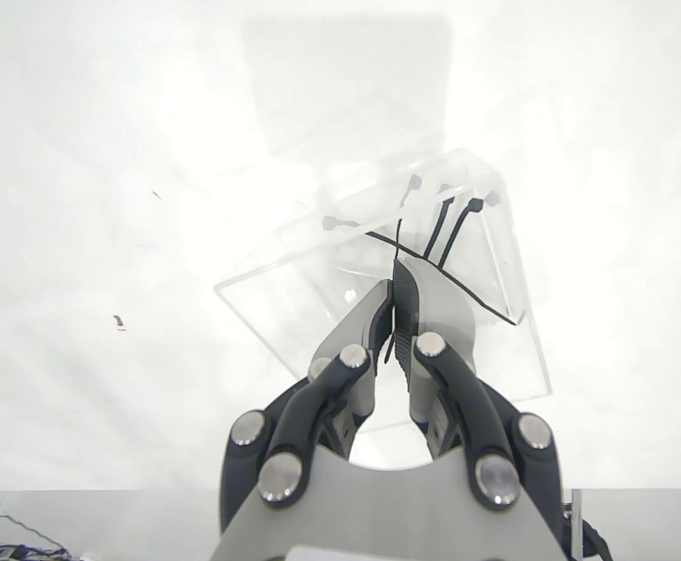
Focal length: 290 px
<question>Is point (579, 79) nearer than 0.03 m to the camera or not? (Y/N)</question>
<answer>N</answer>
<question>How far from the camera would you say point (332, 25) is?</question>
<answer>~0.090 m</answer>
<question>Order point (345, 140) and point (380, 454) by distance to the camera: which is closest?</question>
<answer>point (345, 140)</answer>
